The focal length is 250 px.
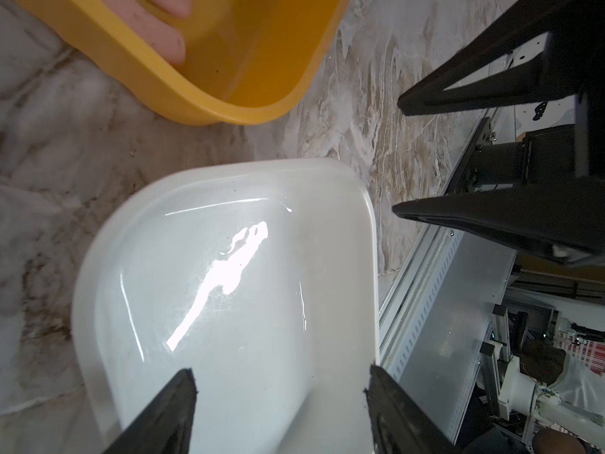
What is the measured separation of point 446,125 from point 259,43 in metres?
0.341

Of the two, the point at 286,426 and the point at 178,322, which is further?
the point at 286,426

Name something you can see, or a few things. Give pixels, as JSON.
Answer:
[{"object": "white tub", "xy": [88, 275]}]

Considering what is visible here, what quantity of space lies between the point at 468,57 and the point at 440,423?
65.0 centimetres

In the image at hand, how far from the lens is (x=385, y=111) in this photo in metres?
0.292

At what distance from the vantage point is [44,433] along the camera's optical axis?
4.39 inches

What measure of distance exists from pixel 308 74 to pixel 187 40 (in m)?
0.077

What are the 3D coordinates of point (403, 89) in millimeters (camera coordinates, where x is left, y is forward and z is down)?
(-116, 313, -149)

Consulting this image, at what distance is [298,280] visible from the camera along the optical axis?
0.702 feet

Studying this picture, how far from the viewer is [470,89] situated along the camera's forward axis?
0.144 meters

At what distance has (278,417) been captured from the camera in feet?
0.711

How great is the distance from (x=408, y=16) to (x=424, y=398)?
1.774 ft

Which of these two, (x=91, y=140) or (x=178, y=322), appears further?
(x=178, y=322)

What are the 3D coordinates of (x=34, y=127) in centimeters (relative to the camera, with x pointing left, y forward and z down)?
(11.8, 10.4, -4.1)

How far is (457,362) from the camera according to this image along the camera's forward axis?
1.893 ft

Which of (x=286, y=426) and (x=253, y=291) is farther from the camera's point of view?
(x=286, y=426)

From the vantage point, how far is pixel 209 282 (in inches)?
6.35

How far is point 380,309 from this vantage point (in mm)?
328
